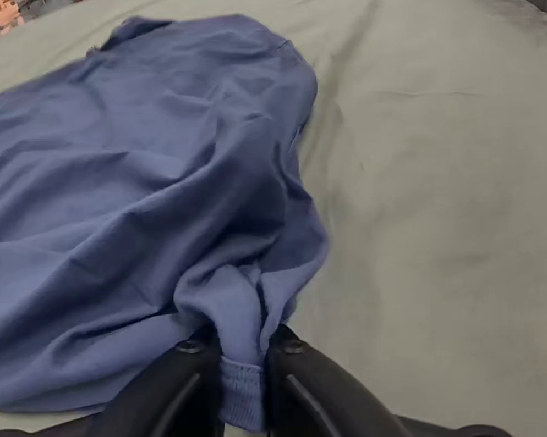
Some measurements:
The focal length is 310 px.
Prompt: How far does the camera sit from pixel [73, 3]?
A: 1.929 m B: 0.913 m
Response: A

Prompt: Which of pixel [250, 304] and pixel [200, 108] is at the greater distance from the camera?
A: pixel [250, 304] B: pixel [200, 108]
Response: B

Prompt: Estimate the distance between the camera and pixel [30, 217].
A: 0.163 m B: 0.276 m
Response: A

Prompt: From the camera, how far is pixel [114, 139]?
A: 0.290 m B: 0.133 m C: 0.090 m D: 0.197 m
Response: D

Prompt: So how far is pixel [73, 3] from pixel [250, 304]?
A: 1.440 m B: 6.943 m C: 0.655 m D: 3.161 m
Response: D

Prompt: So how far away from us is pixel [242, 86] in this picture?
A: 0.065 m B: 0.221 m C: 0.120 m
Response: B

Prompt: Let me know the depth of pixel [479, 415].
A: 0.143 m B: 0.069 m C: 0.099 m D: 0.047 m
Response: C

